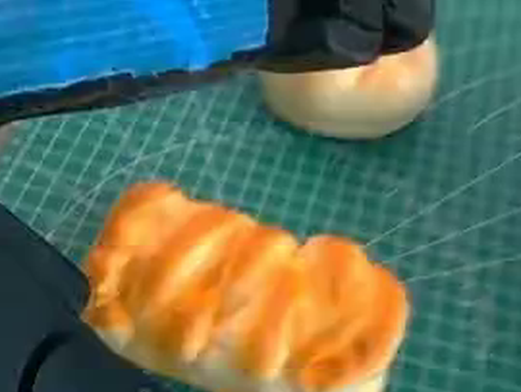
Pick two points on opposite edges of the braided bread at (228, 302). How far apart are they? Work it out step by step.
Real size ~ 10.5 cm
Endpoints: (86, 258), (394, 354)
Size in the image = sqrt((394 - 86)**2 + (354 - 258)**2) = 323 px
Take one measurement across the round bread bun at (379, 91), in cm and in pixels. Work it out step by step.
Real size ~ 6.9 cm
Endpoints: (275, 114), (437, 79)
Size in the image = sqrt((437 - 275)**2 + (114 - 79)**2) = 166 px
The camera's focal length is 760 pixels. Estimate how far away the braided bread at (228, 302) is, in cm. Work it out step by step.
Distance = focal length * real size / size in the image = 760 * 10.5 / 323 = 24.7 cm
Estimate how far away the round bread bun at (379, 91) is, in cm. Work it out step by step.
Distance = focal length * real size / size in the image = 760 * 6.9 / 166 = 31.6 cm
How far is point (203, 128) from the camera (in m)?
0.328
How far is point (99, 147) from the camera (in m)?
0.321
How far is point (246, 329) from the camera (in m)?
0.234
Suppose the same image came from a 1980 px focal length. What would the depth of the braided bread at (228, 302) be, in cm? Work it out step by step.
Distance = focal length * real size / size in the image = 1980 * 10.5 / 323 = 64.4 cm
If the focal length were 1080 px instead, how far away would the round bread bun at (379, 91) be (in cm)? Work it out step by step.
Distance = focal length * real size / size in the image = 1080 * 6.9 / 166 = 44.9 cm
